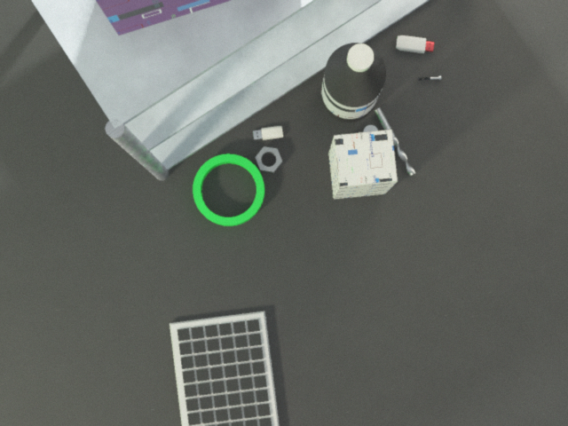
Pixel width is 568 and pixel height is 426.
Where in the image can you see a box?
[362,164]

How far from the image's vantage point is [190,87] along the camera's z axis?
1575 mm

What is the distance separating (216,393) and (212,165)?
1.009 ft

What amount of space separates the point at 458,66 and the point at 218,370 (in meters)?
0.531

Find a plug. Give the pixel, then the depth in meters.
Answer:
(414, 44), 1.830 meters

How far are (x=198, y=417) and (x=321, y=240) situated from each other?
291 mm

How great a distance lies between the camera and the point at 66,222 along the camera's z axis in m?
1.827

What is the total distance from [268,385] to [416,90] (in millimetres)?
452

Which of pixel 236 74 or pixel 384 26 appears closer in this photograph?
pixel 236 74

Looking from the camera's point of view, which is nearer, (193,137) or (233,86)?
(233,86)

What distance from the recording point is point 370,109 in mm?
1786

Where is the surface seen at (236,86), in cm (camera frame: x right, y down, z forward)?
(-5.6, -14.9, 157.5)

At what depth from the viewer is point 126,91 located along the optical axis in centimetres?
132.6

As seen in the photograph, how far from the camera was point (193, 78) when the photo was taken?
133.0 cm

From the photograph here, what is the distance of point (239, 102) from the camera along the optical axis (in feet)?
5.981

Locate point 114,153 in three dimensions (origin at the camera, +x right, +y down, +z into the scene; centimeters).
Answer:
(-23.2, -8.2, 183.2)

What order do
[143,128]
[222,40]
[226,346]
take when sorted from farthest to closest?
[226,346], [143,128], [222,40]

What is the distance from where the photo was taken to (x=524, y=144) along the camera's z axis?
1832 mm

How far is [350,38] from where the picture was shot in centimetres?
182.8
